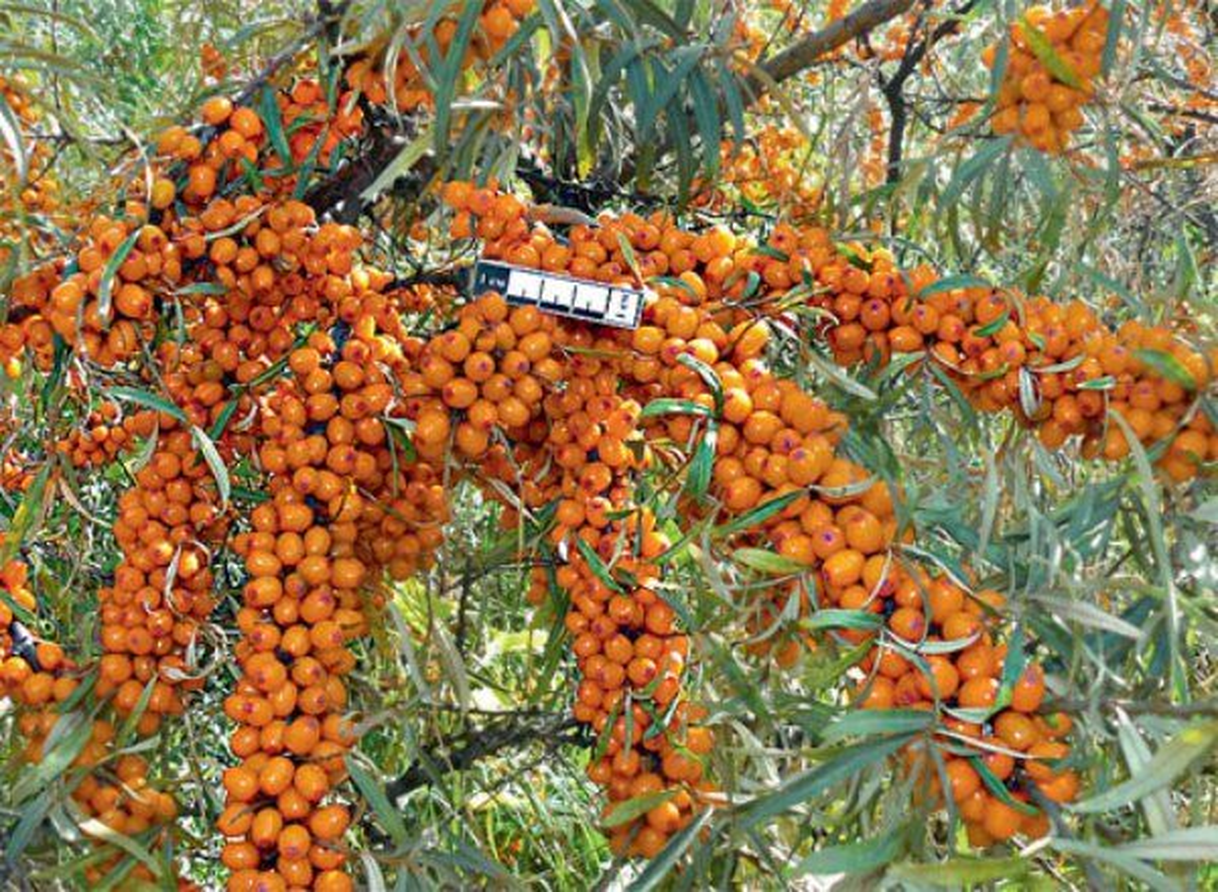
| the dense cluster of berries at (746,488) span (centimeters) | 27 |
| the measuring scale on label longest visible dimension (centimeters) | 6 |
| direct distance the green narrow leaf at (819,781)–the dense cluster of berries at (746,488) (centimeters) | 10 |
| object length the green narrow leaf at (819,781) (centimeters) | 6 |
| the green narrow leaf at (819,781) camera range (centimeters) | 59 |
